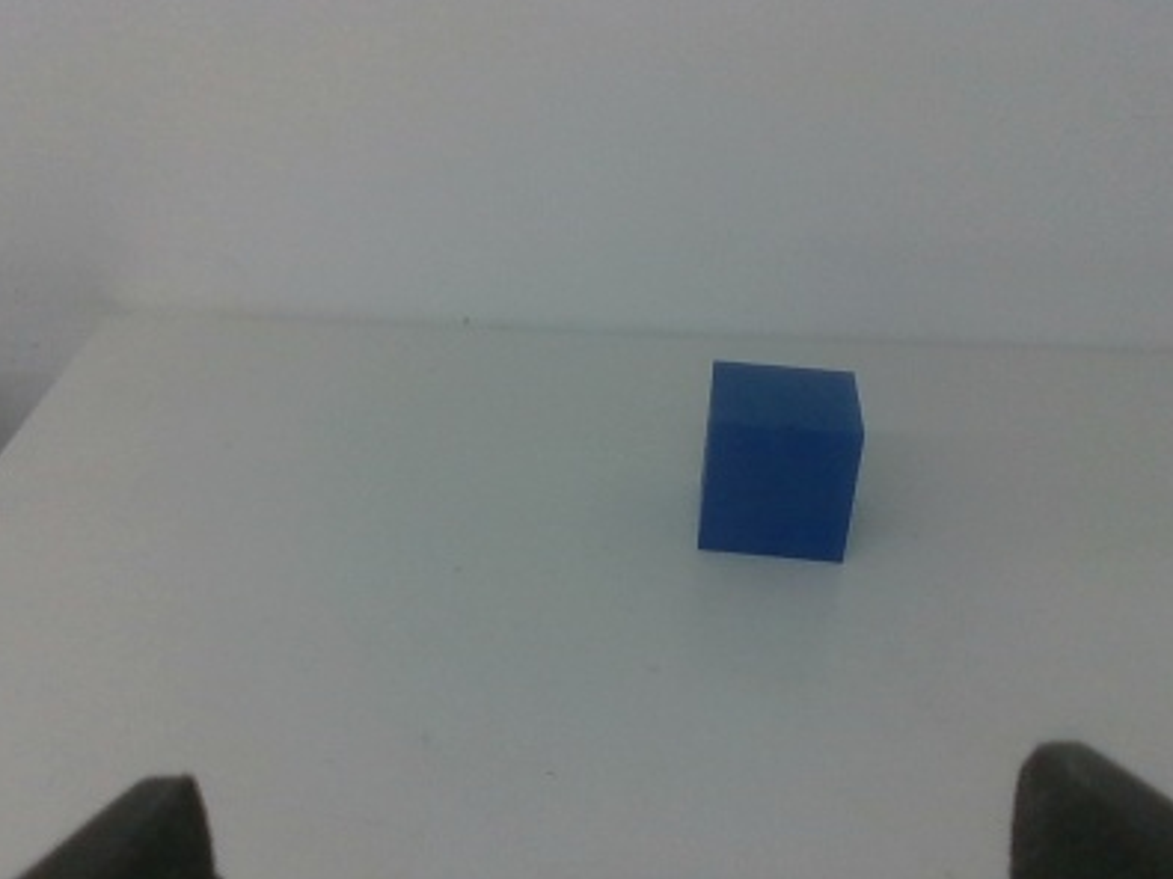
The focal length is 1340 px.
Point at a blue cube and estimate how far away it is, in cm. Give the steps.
Location: (785, 411)
Edge pixels: (774, 553), (791, 369)
Apparent span = sqrt((791 - 774)**2 + (553 - 369)**2) = 185 px
True span ~ 6.5 cm
Depth = focal length * true span / apparent span = 1340 * 6.5 / 185 = 47.1 cm
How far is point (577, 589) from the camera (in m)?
0.45
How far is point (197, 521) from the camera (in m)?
0.48
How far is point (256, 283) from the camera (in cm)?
63.3
